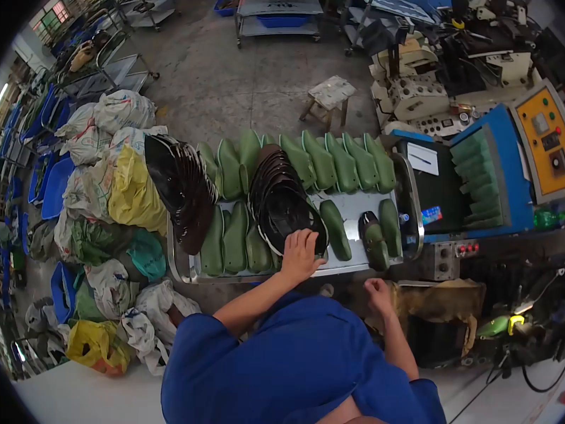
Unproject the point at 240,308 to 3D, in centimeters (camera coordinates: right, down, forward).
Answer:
(-11.2, 25.1, 52.1)

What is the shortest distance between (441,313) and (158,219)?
1.80m

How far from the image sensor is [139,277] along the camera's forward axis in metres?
1.34

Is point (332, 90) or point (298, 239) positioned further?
point (332, 90)

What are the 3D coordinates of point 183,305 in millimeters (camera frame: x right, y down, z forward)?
(-674, 619, 1261)

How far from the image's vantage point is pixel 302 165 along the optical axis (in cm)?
75.0

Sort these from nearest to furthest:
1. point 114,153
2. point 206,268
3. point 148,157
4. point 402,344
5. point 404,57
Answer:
point 402,344 < point 148,157 < point 206,268 < point 404,57 < point 114,153

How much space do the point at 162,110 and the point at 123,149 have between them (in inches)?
39.68

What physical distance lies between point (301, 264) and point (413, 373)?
443 millimetres

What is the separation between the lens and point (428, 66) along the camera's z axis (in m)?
1.01

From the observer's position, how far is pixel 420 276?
996mm

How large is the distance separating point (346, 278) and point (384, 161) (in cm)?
114.7

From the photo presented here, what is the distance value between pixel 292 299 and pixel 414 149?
100.5 cm

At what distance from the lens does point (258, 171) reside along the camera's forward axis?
648mm

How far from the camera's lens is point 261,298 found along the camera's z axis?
55.3cm

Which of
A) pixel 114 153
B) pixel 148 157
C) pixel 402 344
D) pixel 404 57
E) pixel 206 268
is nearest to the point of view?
pixel 402 344

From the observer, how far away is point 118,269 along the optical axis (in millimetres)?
1334

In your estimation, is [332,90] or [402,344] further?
[332,90]

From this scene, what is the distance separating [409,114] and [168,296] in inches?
80.50

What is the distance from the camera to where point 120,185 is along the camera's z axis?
3.138 feet

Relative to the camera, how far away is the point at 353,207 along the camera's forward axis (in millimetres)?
868

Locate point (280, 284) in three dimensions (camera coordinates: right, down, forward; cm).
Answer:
(-0.8, 20.1, 58.3)

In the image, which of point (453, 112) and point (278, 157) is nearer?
point (278, 157)
